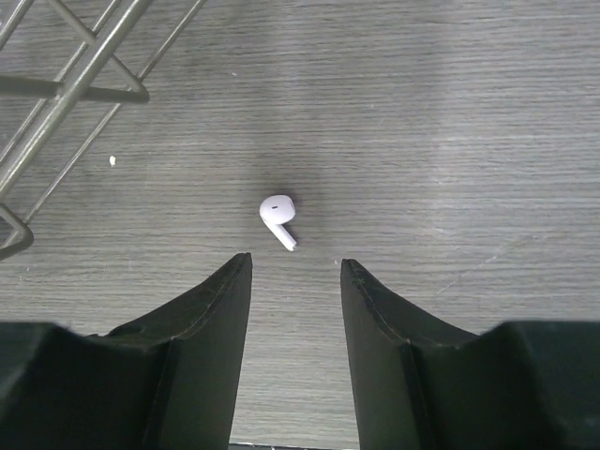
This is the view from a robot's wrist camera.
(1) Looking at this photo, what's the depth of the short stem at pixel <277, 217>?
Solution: 7.4 inches
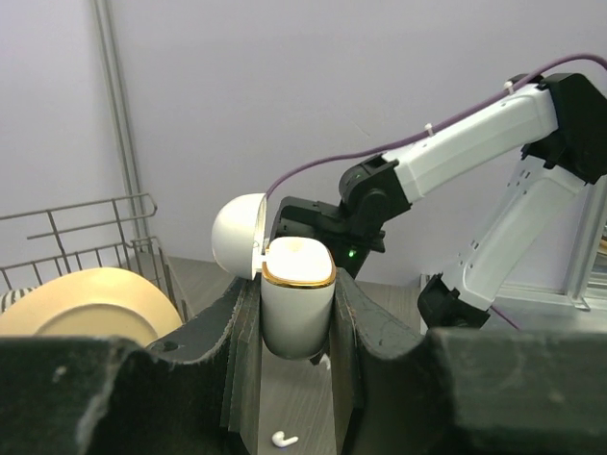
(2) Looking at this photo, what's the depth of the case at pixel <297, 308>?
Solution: 4.2 inches
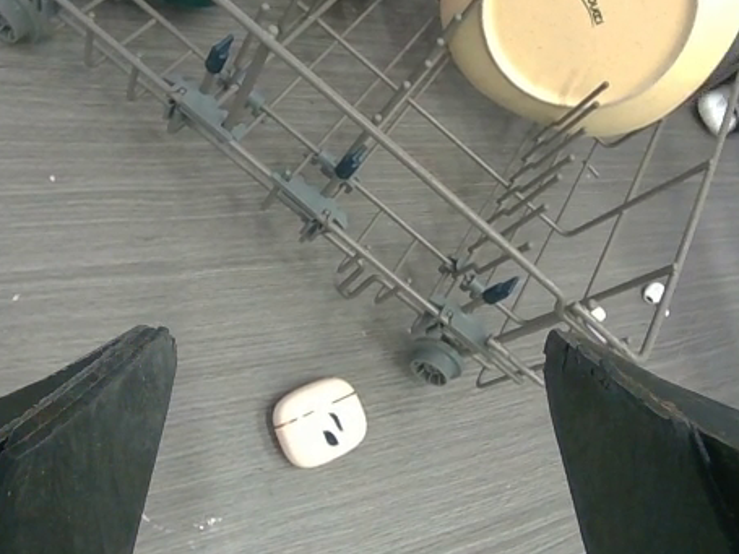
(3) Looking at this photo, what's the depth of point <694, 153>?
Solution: 25.5 inches
